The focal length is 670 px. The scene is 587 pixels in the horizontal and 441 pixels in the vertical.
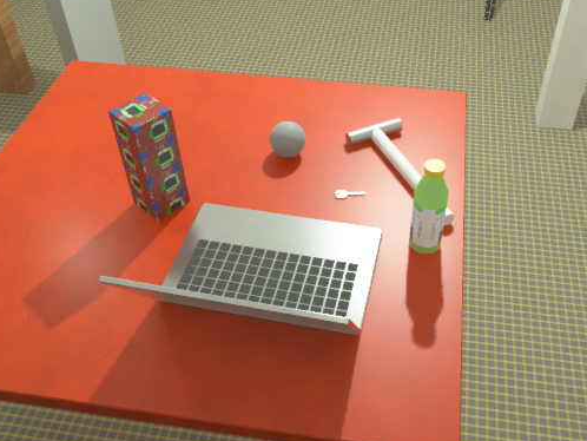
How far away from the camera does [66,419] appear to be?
1750 mm

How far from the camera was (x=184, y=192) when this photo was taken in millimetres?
1170

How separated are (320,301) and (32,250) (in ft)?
1.593

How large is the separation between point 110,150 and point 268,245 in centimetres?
41.2

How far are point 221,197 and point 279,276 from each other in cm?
22.5

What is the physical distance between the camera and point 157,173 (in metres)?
1.101

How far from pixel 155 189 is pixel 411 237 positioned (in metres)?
0.425

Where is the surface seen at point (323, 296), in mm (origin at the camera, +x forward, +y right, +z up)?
(1014, 45, -114)

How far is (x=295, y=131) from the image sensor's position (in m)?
1.223

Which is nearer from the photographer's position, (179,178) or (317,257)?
(317,257)

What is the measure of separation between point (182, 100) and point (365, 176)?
442 millimetres

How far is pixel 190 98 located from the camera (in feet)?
4.640

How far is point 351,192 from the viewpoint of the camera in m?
1.186

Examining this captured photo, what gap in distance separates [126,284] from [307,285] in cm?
29.5

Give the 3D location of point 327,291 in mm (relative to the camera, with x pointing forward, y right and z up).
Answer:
(1020, 51, -108)

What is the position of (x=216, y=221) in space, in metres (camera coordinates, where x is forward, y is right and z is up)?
(1.137, -0.129, -0.001)

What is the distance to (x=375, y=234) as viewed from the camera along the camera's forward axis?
43.32 inches

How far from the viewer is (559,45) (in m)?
2.265

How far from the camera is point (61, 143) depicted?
4.342 feet
